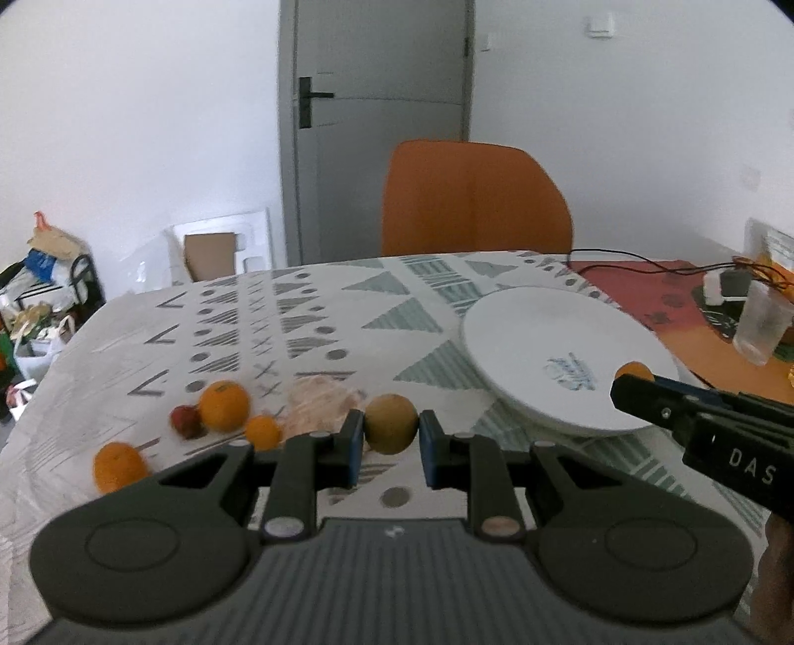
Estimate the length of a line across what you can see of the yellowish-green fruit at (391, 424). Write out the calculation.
Physical size ≈ 2.4 cm
Endpoints: (391, 393), (391, 454)
Size in pixels = 454 - 393 = 61 px
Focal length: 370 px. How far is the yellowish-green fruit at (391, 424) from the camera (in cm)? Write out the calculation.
Distance = focal length · physical size / size in pixels = 370 · 2.4 / 61 = 14.6 cm
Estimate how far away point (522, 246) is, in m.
0.828
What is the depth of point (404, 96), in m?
1.444
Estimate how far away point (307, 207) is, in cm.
159.6
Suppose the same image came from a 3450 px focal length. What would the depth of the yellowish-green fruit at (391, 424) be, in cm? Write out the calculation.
Distance = focal length · physical size / size in pixels = 3450 · 2.4 / 61 = 135.7 cm
